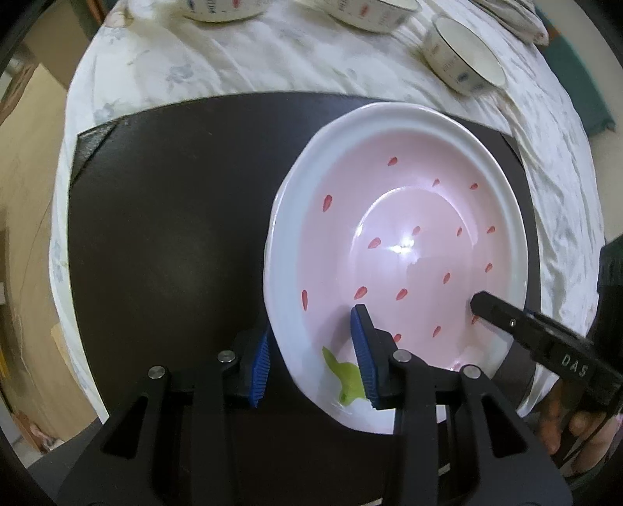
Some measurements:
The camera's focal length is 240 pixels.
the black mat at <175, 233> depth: 124 mm
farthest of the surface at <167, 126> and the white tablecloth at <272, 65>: the white tablecloth at <272, 65>
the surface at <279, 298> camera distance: 93 mm
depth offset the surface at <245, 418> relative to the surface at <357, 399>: 29 mm
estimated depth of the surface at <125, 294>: 114 mm
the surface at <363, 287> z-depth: 126 mm
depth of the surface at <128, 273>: 115 mm
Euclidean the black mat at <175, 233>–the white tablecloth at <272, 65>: 143 mm
